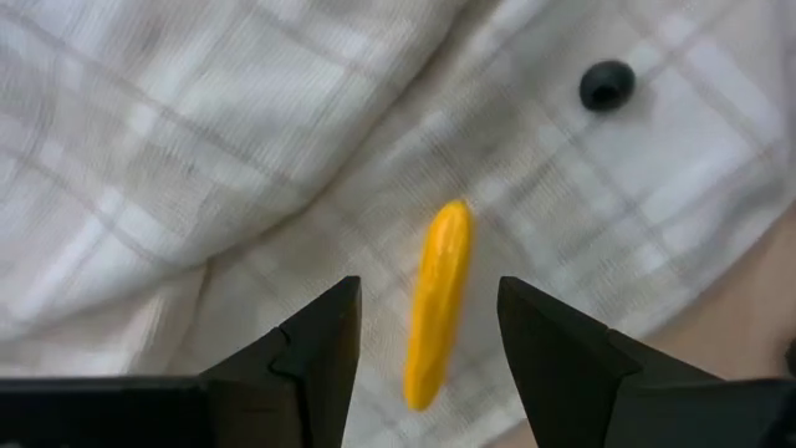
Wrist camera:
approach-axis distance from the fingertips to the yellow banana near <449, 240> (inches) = 0.7
